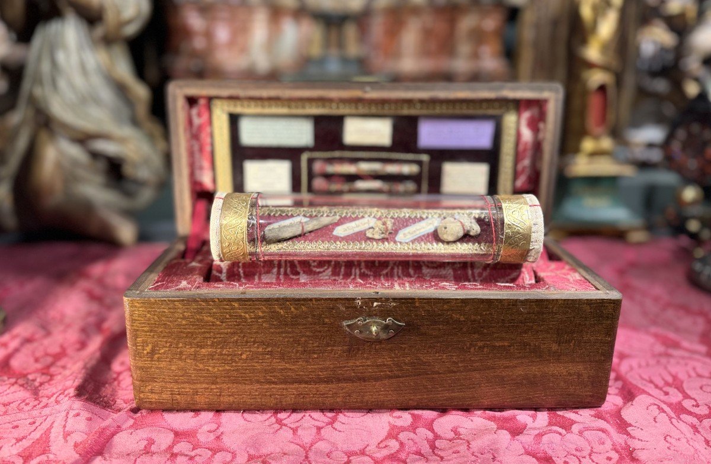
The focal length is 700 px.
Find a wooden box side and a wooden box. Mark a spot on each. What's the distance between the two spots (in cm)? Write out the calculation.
Wooden box side: pixel (359, 369), depth ≈ 41.2 cm
Wooden box: pixel (313, 301), depth ≈ 39.5 cm
Difference across the image ≈ 4.9 cm
Depth difference = 41.2 - 39.5 = 1.7 cm
Distance = sqrt(difference across the image^2 + depth difference^2) = sqrt(4.9^2 + 1.7^2) = 5.2 cm
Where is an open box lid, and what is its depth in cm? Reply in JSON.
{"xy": [362, 134], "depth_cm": 51.6}
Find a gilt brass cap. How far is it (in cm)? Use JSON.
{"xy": [230, 226], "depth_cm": 41.7}
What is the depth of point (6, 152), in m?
0.68
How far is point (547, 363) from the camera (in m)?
0.41
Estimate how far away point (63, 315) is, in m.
0.55
